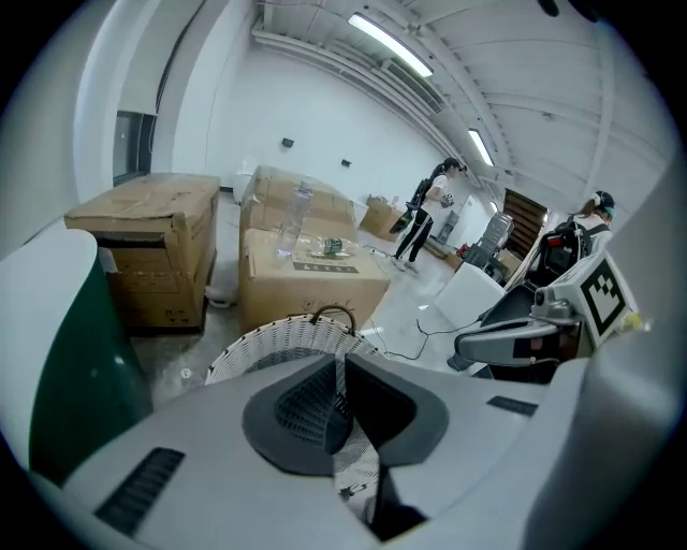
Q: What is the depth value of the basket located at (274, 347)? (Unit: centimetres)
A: 38.5 centimetres
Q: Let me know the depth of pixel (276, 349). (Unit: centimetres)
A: 39.1 centimetres
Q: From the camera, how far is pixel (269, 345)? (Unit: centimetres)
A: 37.3 centimetres
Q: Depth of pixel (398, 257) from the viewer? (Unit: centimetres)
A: 214.8 centimetres
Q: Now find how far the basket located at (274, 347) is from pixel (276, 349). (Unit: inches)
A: 0.4 inches
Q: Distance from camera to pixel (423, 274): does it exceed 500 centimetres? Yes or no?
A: no
